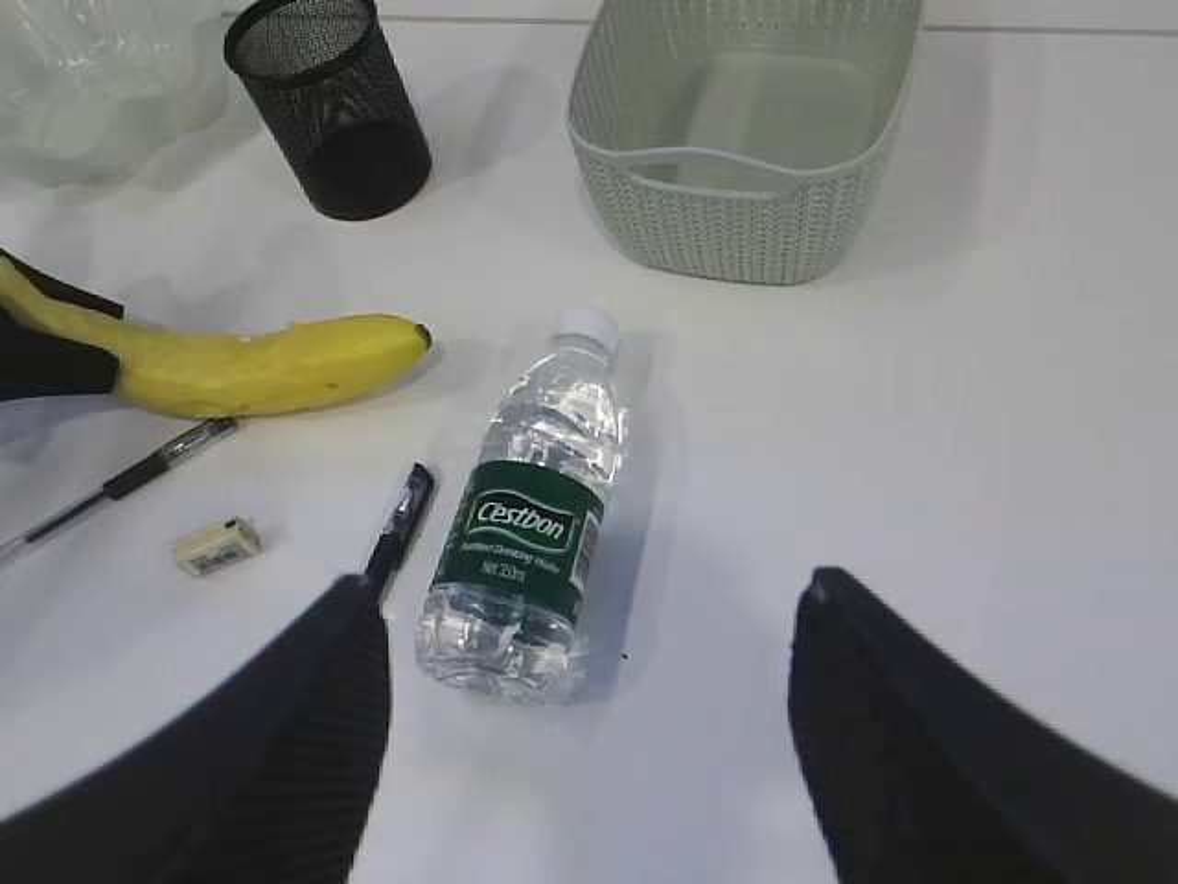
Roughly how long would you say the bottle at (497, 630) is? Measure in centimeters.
16.9 cm end to end.

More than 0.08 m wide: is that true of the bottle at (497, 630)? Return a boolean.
False

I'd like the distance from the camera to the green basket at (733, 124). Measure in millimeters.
Approximately 528 mm.

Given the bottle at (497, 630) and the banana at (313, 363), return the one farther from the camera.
The banana, by depth.

